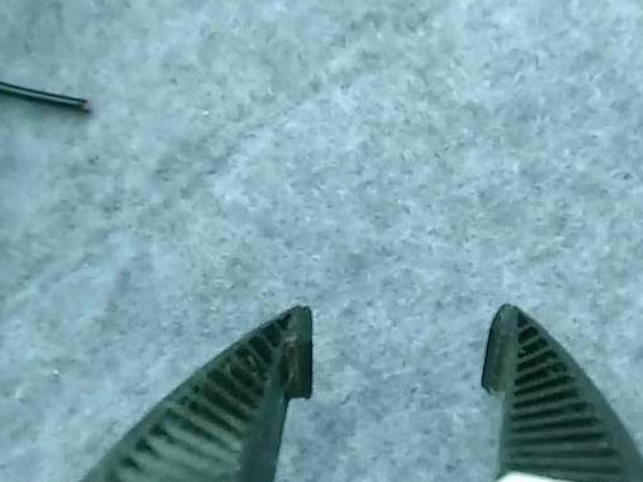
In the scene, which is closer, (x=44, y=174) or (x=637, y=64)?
(x=637, y=64)

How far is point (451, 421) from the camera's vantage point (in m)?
0.132

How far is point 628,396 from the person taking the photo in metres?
0.126

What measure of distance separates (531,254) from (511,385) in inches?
1.59

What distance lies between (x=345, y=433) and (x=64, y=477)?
0.073 meters

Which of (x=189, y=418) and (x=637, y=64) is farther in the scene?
(x=637, y=64)

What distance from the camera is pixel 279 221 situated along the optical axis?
0.141 m

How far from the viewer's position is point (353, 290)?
13.7 cm

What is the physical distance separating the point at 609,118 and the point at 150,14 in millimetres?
119

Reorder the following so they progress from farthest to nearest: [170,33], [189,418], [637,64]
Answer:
1. [170,33]
2. [637,64]
3. [189,418]

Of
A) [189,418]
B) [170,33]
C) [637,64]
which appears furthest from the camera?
[170,33]

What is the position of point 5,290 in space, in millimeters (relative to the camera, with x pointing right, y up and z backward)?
(-83, -13, -155)

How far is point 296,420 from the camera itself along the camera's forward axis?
13.9 cm

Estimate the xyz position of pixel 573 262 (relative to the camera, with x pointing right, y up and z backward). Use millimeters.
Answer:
(59, -5, -128)

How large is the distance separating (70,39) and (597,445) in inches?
6.10

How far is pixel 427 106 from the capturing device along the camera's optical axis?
135 mm

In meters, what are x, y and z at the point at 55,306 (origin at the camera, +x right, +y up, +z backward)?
(-0.069, -0.017, -0.152)

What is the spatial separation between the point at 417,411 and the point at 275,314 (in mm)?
41

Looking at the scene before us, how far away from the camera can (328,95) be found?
5.52 inches

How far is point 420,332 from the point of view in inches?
5.28

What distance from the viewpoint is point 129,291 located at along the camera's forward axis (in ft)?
0.487

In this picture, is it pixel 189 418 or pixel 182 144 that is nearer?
pixel 189 418

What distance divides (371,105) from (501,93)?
3.1 centimetres
